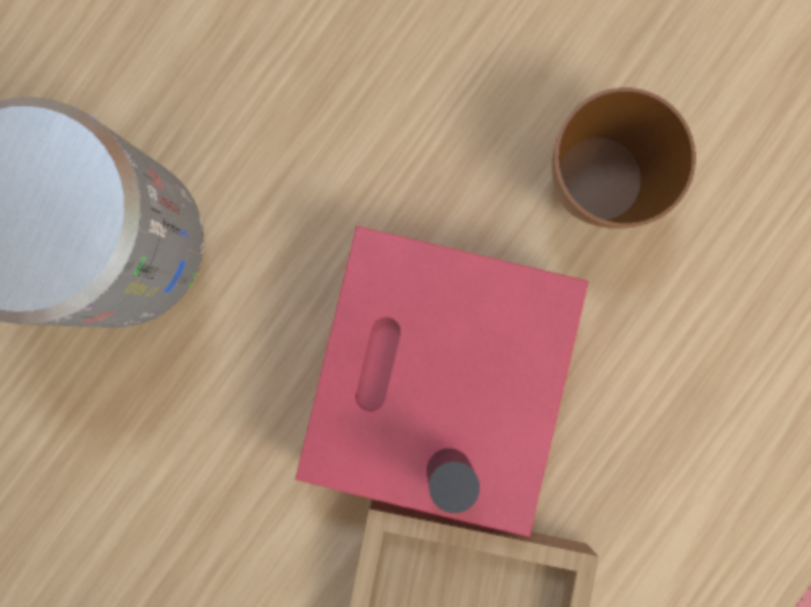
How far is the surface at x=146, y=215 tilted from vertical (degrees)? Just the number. 1
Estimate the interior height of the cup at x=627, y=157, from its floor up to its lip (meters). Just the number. 0.052
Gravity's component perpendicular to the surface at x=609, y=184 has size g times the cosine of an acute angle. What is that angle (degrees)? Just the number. 0
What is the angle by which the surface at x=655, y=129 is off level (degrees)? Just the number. 82
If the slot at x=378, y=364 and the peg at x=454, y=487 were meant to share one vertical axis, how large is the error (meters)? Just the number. 0.048
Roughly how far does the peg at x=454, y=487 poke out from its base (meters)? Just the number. 0.042
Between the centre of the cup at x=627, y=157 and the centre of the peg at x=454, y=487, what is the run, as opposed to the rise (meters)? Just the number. 0.135
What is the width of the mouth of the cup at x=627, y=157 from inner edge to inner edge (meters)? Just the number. 0.050
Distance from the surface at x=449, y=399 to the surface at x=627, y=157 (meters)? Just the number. 0.134
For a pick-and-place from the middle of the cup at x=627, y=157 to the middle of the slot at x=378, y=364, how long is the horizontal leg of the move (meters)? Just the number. 0.121
